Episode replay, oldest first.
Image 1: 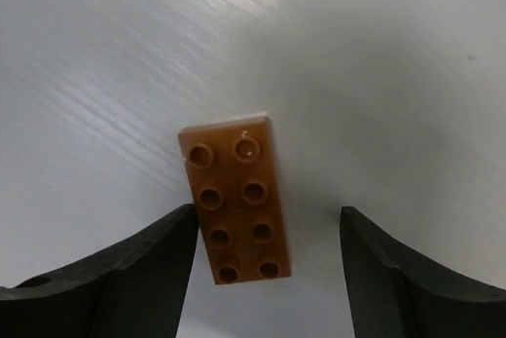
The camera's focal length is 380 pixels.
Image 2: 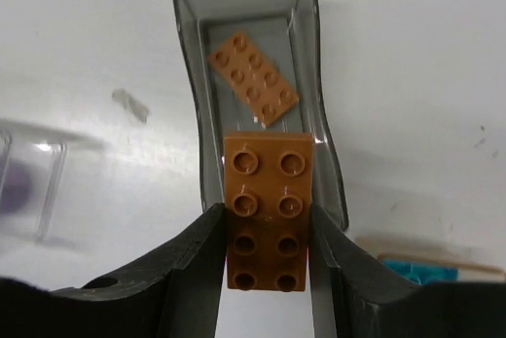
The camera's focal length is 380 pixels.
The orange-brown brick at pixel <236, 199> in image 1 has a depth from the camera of 0.137 m.
